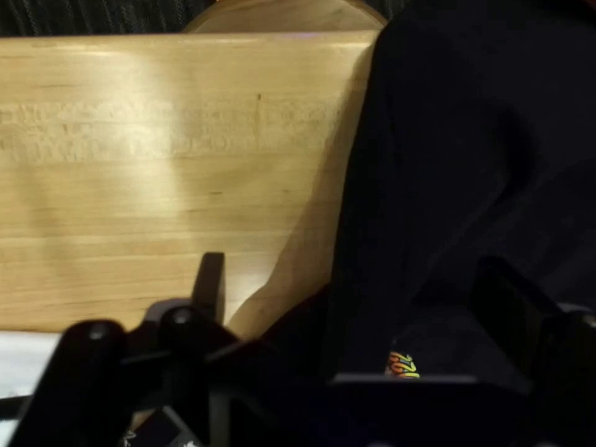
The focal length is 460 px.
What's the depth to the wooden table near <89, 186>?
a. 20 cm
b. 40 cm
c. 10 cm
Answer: a
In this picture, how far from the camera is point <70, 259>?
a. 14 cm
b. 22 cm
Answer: b
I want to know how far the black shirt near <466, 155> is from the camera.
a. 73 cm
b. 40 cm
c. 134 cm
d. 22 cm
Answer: d
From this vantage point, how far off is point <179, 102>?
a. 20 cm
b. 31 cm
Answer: a
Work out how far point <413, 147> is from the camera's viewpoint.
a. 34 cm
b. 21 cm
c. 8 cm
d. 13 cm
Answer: b
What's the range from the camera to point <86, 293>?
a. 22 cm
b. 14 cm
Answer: a
